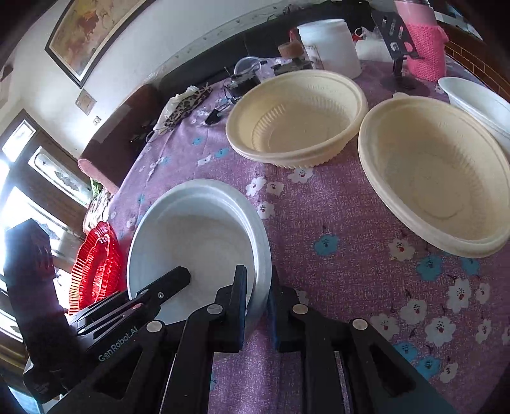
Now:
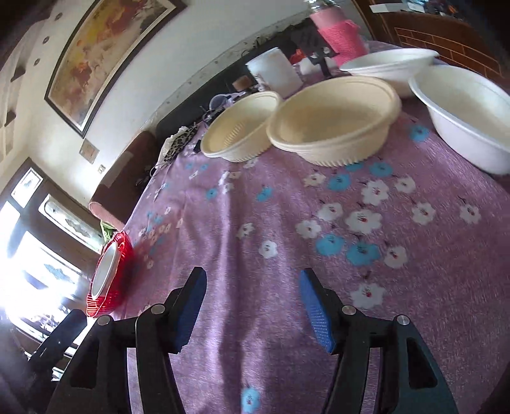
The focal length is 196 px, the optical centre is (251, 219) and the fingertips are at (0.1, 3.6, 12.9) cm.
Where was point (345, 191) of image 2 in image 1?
[433, 284]
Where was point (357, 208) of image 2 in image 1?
[440, 313]
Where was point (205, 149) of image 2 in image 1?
[232, 137]
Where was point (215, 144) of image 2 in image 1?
[245, 130]
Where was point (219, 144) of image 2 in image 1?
[249, 131]
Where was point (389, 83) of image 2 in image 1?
[505, 155]
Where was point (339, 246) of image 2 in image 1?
[411, 358]
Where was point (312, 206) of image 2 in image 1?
[396, 296]
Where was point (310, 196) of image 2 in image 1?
[396, 280]
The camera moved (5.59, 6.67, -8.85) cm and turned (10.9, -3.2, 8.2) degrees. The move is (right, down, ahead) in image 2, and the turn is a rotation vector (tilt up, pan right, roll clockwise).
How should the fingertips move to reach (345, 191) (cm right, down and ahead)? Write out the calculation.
Same point in image 1: (433, 284)
Lens distortion: too large to triangulate
Depth by eye ≈ 15.8 cm
Right of the camera ≈ 8.3 cm
Down from the camera ≈ -2.5 cm
From the fingertips = (right, down, depth) - fingertips = (8.3, -2.5, 15.8) - (0.1, 3.6, 12.9) = (8.2, -6.1, 2.9) cm
Between the fingers? no
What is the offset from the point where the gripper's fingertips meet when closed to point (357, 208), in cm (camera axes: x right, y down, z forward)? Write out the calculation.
Same point in image 1: (440, 313)
Lens distortion: too large to triangulate
Depth by eye ≈ 14.3 cm
Right of the camera ≈ 8.6 cm
Down from the camera ≈ -0.9 cm
From the fingertips = (right, down, depth) - fingertips = (8.6, -0.9, 14.3) - (0.1, 3.6, 12.9) = (8.5, -4.5, 1.4) cm
Between the fingers? no
